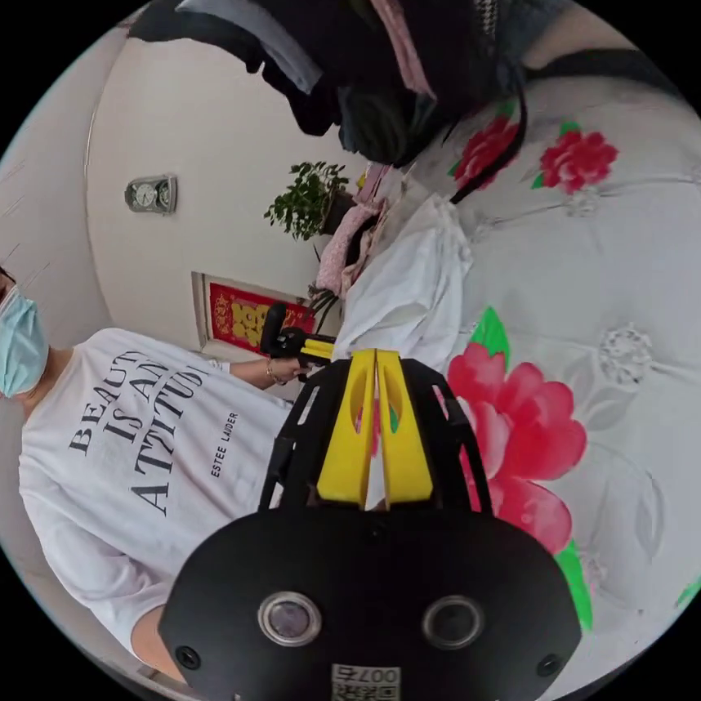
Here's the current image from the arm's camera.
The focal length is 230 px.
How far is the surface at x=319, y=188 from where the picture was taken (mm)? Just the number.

1132

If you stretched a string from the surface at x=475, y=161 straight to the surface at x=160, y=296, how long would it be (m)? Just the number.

3.073

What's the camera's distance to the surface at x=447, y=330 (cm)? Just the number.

25.1

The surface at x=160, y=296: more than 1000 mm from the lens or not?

Yes.

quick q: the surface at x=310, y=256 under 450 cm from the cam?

Yes.

